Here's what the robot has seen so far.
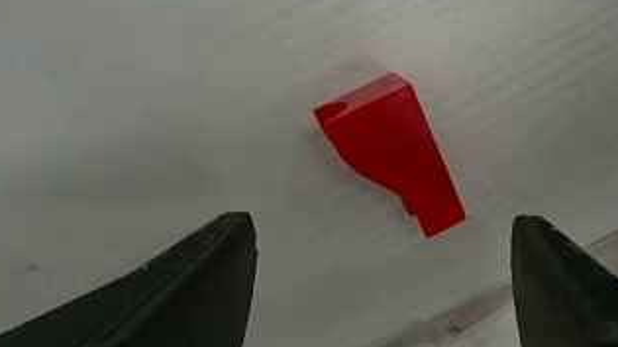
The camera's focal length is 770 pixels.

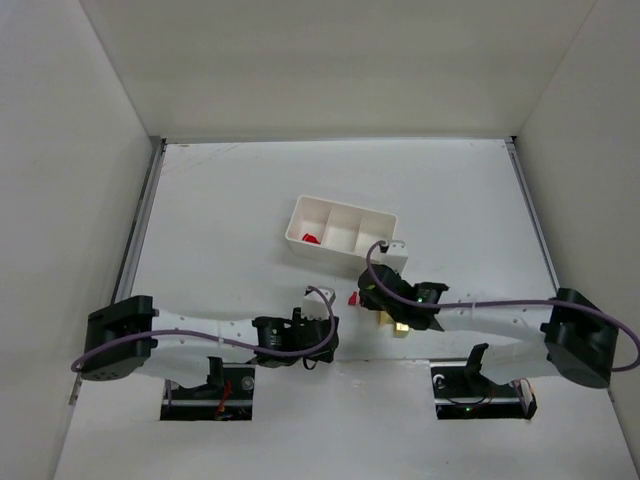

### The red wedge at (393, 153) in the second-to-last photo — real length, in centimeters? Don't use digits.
Three centimetres.

